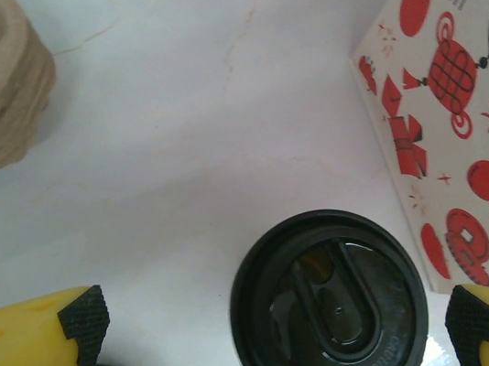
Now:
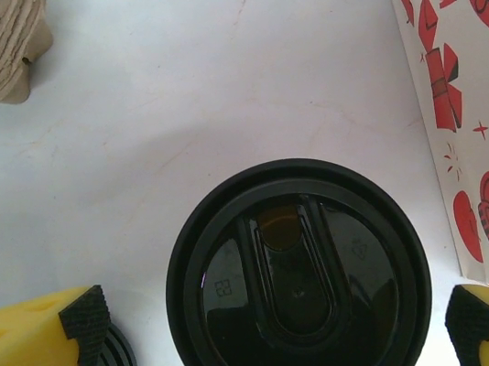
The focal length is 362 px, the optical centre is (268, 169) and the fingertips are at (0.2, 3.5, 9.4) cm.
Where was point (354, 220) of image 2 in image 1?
[377, 256]
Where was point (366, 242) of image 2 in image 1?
[386, 273]
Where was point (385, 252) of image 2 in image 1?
[403, 277]
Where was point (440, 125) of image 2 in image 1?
[404, 172]
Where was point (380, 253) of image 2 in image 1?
[397, 280]
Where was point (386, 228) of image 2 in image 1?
[399, 260]
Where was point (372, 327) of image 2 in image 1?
[397, 334]
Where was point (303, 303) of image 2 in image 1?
[344, 322]
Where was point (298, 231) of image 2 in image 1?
[330, 267]
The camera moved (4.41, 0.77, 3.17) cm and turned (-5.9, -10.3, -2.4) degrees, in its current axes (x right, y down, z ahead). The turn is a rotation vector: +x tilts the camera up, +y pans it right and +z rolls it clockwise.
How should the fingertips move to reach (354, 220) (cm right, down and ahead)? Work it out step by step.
Match in image 1: (377, 256)
Lens distortion: small
Without the rotation = (377, 256) rotated by (5.9, 10.3, 2.4) degrees = (446, 228)
Parallax in x = 446 - 354 = 92 px
Pixels from centre = 446 - 268 = 178 px
Depth = (focal length * move right - pixels from centre * move ahead) / parallax = (362 * 4.41 - 178 * 3.17) / 92 = (1596.42 - 564.26) / 92 = 1032.16 / 92 = 11.2 cm
Right of the camera = (x - centre x) * depth / focal length = (354 - 268) * 11.2 / 362 = 2.7 cm
Down from the camera = (y - centre y) * depth / focal length = (220 - 169) * 11.2 / 362 = 1.6 cm
Offset = (right, down, depth) - fingertips = (2.7, 1.6, 11.2) - (0.2, 3.5, 9.4) = (2.5, -1.9, 1.8) cm
Would the fingertips close on that exact spot? no
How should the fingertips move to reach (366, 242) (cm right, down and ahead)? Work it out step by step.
Match in image 1: (386, 273)
Lens distortion: small
Without the rotation = (386, 273) rotated by (5.9, 10.3, 2.4) degrees = (455, 246)
Parallax in x = 455 - 366 = 89 px
Pixels from centre = 455 - 268 = 187 px
Depth = (focal length * move right - pixels from centre * move ahead) / parallax = (362 * 4.41 - 187 * 3.17) / 89 = (1596.42 - 592.79) / 89 = 1003.63 / 89 = 11.3 cm
Right of the camera = (x - centre x) * depth / focal length = (366 - 268) * 11.3 / 362 = 3.1 cm
Down from the camera = (y - centre y) * depth / focal length = (242 - 169) * 11.3 / 362 = 2.3 cm
Offset = (right, down, depth) - fingertips = (3.1, 2.3, 11.3) - (0.2, 3.5, 9.4) = (2.9, -1.2, 1.9) cm
Would the fingertips close on that exact spot? no
